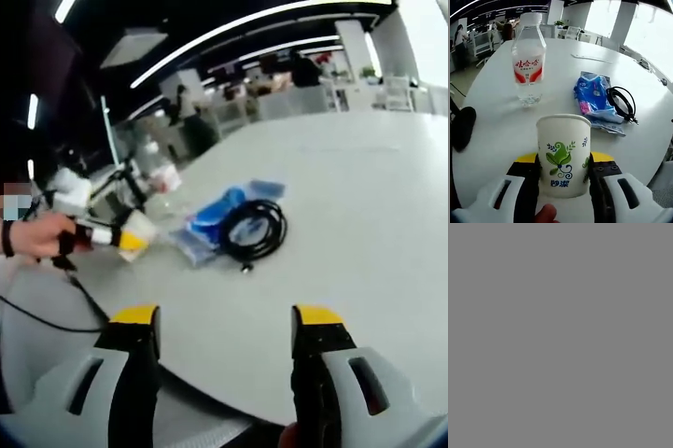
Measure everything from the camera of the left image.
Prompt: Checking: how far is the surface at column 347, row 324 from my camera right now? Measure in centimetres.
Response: That's 14.8 cm.

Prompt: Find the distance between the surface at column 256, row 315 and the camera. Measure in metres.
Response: I'd say 0.199 m.

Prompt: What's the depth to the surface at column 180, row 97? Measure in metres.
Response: The surface at column 180, row 97 sits about 3.101 m away.

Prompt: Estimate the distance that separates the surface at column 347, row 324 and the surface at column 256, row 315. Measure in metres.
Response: About 0.100 m.

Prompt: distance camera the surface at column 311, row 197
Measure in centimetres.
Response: Looks like 32.8 cm.

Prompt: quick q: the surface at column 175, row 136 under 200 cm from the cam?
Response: no

